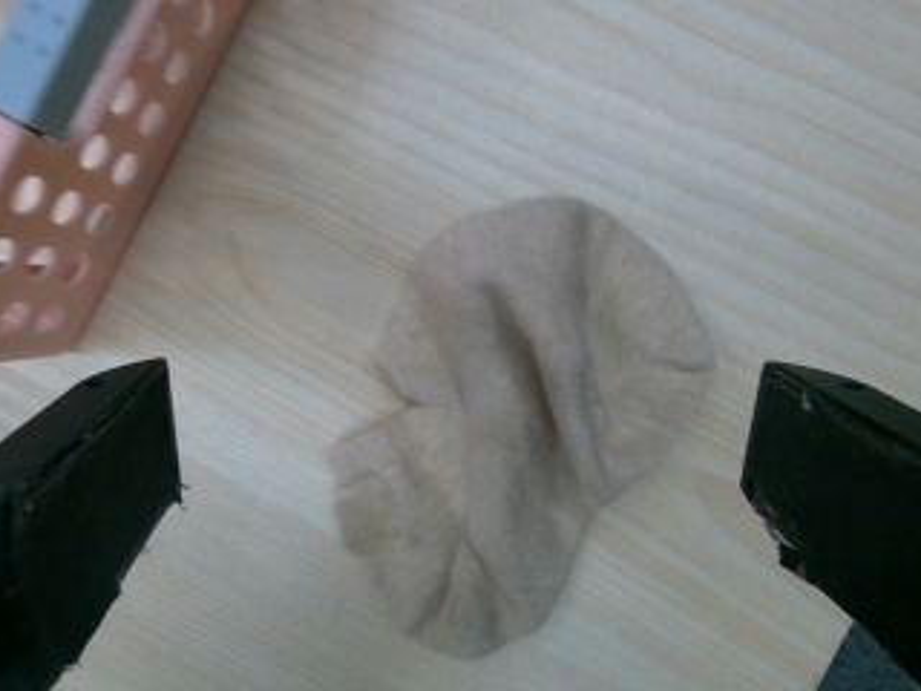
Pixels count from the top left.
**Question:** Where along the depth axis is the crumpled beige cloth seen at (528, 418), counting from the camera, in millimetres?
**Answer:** approximately 181 millimetres

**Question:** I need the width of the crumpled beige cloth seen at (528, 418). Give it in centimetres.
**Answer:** approximately 8.0 centimetres

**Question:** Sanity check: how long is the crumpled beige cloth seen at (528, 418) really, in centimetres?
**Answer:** approximately 12.6 centimetres

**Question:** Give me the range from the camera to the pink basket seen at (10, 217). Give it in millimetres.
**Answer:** approximately 130 millimetres

